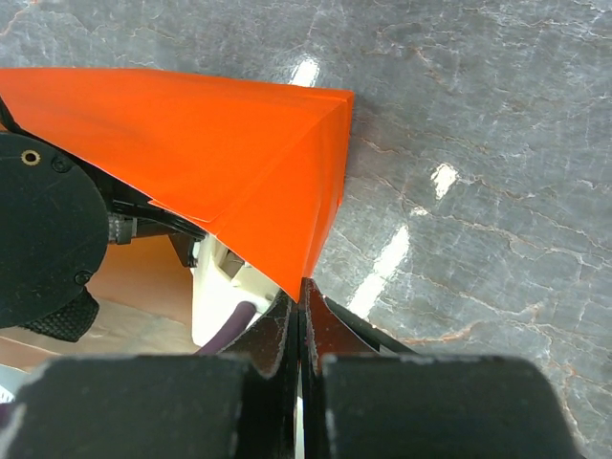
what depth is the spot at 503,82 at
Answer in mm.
312mm
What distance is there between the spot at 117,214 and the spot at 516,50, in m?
0.324m
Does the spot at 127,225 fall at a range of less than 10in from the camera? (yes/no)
yes
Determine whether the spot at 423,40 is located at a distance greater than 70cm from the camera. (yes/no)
no
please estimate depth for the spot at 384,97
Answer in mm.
342mm
